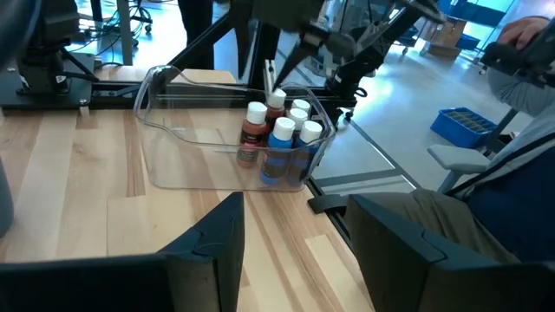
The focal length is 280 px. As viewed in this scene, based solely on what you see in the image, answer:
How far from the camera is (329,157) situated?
202.2cm

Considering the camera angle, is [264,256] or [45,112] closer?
[264,256]

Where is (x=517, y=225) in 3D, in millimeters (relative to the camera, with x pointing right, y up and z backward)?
(511, -144, -596)

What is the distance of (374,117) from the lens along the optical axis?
2710mm

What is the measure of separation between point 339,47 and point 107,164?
0.341 metres

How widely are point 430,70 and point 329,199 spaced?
506.3 centimetres

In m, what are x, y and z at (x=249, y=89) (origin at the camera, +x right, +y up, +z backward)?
(-0.060, 0.139, -0.566)

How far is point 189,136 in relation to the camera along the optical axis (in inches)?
18.71

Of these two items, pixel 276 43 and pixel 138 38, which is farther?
pixel 138 38

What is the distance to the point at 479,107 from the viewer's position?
3.646 meters

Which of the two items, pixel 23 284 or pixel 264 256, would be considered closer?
pixel 23 284

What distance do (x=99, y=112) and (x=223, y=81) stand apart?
28.6cm

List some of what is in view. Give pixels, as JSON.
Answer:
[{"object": "clear bin", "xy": [231, 130]}]

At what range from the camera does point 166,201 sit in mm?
360

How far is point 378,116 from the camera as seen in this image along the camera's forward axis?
274.8 centimetres

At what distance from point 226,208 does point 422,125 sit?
122.84 inches

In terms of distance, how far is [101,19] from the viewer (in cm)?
257.1

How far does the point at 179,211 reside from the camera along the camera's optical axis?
0.352 m
